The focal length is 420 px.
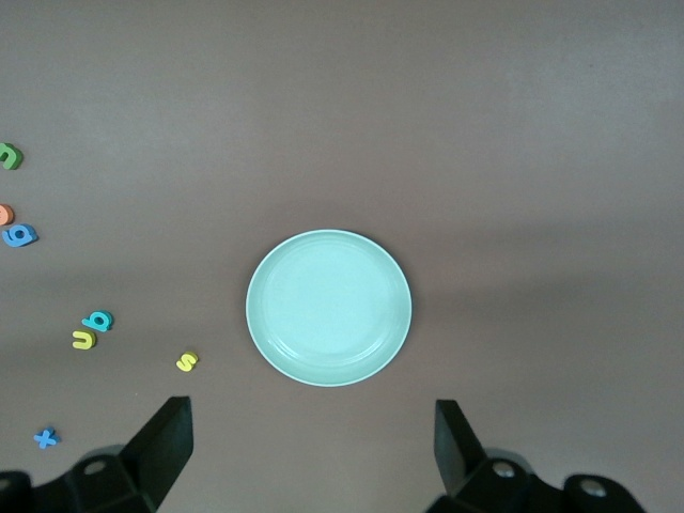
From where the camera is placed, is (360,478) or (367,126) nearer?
(367,126)

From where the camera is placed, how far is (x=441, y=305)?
0.517 meters

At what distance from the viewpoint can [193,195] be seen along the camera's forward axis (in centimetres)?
48.8

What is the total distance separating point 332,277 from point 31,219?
1.217 feet

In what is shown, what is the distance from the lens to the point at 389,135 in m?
0.472

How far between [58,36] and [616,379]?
78.9cm

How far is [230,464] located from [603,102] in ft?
2.152

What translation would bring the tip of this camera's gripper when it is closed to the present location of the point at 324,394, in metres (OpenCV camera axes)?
(-0.016, 0.121, 0.382)

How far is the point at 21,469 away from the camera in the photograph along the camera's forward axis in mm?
572

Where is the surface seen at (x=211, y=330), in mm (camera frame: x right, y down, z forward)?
(-170, 93, 526)

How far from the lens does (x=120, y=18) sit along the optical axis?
44.7 cm

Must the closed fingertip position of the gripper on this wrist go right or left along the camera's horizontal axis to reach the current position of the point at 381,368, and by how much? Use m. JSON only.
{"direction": "right", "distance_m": 0.056}

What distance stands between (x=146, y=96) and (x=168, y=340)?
11.65 inches

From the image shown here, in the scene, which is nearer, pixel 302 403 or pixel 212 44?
pixel 212 44

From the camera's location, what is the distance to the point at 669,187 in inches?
19.05

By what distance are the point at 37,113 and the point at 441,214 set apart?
0.480m

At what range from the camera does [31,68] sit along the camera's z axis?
1.504 ft

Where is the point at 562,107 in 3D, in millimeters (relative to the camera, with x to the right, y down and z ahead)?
(247, -171, 465)

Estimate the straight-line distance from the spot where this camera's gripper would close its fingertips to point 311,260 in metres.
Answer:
0.343

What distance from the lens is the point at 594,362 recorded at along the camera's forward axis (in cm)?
53.3

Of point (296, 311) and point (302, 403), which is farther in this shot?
point (302, 403)

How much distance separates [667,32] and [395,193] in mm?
340

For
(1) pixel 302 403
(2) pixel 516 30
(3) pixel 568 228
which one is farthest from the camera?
(1) pixel 302 403

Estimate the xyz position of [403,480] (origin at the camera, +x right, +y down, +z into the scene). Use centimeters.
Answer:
(8.2, 31.0, 57.4)

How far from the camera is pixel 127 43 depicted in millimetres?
452

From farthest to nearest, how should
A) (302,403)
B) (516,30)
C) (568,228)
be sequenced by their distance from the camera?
1. (302,403)
2. (568,228)
3. (516,30)

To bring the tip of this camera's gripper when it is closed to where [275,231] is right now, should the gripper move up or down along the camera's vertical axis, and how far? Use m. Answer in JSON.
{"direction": "up", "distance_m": 0.092}
